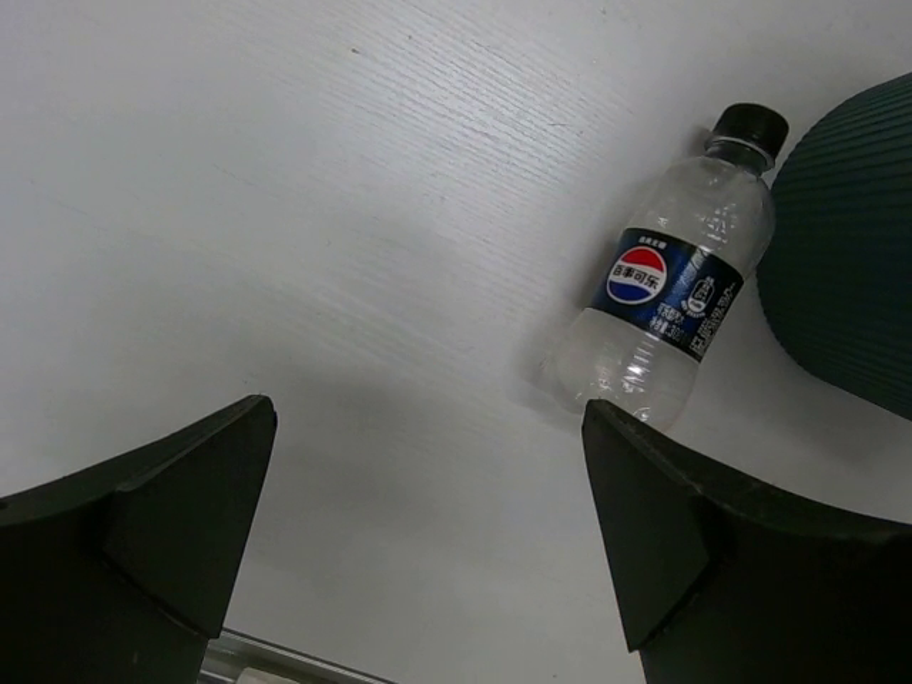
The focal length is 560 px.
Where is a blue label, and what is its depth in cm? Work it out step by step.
Location: (666, 285)
Endpoints: (614, 262), (723, 316)
Apparent size = sqrt((723 - 614)^2 + (316 - 262)^2) = 122 px
True size ≈ 5.1 cm
Depth = focal length * true size / apparent size = 560 * 5.1 / 122 = 23.4 cm
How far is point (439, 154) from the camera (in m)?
0.260
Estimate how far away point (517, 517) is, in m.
0.303
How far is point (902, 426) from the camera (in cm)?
31.6
